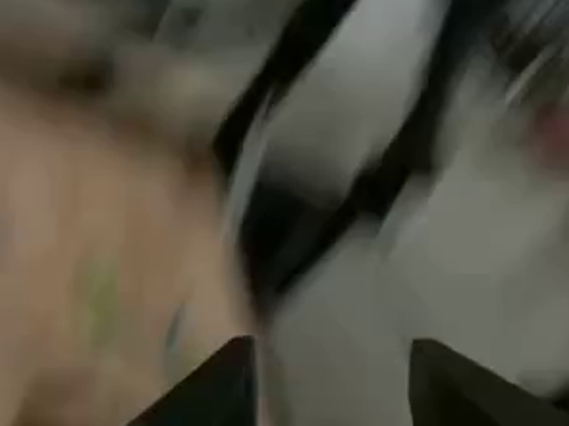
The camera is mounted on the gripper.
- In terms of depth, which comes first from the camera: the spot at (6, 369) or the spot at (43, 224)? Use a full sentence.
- Weighing the spot at (6, 369) against the spot at (43, 224) for camera distance, the nearer is the spot at (6, 369).
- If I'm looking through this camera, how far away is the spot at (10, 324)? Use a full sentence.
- Relative to the camera, the spot at (10, 324) sits at a depth of 16.1 inches.
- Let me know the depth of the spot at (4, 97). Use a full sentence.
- Looking through the camera, the spot at (4, 97) is about 22.2 inches away.
